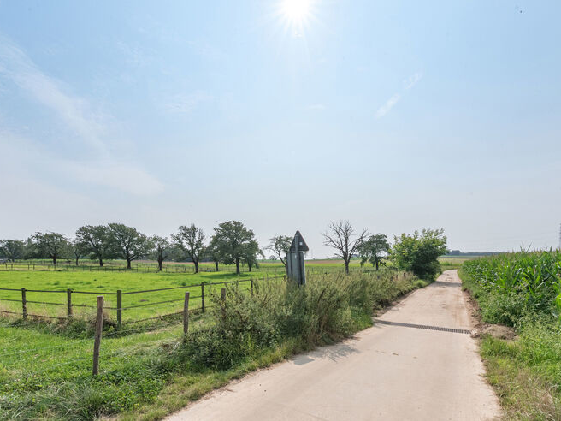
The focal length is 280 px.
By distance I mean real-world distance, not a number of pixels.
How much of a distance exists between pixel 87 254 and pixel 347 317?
82355 mm

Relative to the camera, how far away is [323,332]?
7.29 metres

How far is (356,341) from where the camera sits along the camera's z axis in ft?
24.0

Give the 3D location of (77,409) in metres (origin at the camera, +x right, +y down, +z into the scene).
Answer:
(-2.66, 2.63, 3.73)

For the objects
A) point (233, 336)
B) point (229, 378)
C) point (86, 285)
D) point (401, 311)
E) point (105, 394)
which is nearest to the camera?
point (105, 394)

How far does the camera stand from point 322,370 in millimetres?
5239

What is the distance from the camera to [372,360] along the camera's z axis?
5814 millimetres

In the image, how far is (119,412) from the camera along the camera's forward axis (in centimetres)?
386

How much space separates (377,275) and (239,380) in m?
12.1

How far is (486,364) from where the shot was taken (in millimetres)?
5572

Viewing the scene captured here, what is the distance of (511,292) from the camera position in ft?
30.1

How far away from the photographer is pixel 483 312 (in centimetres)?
986

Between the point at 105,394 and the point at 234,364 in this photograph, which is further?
the point at 234,364

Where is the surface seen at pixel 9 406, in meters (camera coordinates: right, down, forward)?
(-3.68, 2.68, 3.89)

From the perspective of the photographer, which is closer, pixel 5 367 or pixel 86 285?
pixel 5 367

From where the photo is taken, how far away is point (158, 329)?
31.1 feet

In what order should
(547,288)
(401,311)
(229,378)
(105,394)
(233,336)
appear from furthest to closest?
(401,311) > (547,288) > (233,336) > (229,378) > (105,394)

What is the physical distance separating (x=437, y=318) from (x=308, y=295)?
6.13 meters

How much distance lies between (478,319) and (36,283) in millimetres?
33350

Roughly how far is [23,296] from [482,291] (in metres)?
20.4

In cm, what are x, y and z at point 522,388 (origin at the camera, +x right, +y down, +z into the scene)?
(365, 269, 406)

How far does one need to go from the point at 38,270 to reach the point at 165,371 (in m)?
50.2

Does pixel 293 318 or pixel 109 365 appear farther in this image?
pixel 293 318
